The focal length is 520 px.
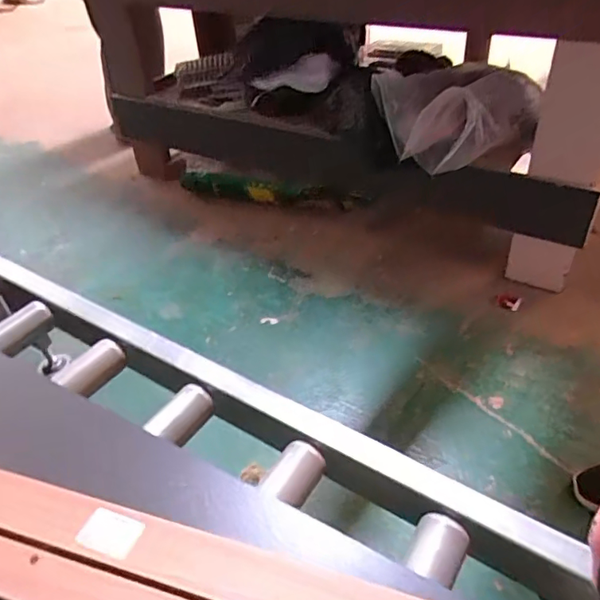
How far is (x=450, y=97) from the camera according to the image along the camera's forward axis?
4.094ft

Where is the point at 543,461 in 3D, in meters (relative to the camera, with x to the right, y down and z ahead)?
(0.470, 0.311, 0.970)

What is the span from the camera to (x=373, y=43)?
69.60 inches

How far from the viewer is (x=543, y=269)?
53.39 inches

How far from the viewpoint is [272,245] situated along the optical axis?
1666 mm

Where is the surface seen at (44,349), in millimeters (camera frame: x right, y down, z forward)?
(-614, 121, 1269)

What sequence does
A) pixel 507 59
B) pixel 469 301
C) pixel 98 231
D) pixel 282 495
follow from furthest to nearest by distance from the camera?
pixel 98 231 → pixel 507 59 → pixel 469 301 → pixel 282 495

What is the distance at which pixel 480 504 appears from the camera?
586 mm

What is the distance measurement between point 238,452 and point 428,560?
523 mm

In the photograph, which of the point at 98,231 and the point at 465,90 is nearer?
the point at 465,90

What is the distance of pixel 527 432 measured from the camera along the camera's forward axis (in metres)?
1.02

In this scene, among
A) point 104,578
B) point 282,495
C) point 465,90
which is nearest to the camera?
point 104,578

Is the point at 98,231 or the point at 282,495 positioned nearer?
the point at 282,495

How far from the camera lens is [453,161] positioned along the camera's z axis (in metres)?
1.28

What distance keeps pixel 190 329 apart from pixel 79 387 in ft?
1.90

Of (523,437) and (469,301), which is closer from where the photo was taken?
(523,437)

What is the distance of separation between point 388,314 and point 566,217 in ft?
1.72

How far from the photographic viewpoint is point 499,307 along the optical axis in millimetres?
1330

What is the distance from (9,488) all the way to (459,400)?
84.2 centimetres

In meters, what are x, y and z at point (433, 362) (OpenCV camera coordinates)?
(0.316, 0.148, 1.204)

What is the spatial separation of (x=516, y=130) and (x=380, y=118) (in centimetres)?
34.2

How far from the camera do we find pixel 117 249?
67.67 inches

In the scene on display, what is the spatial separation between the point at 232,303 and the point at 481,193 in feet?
2.44
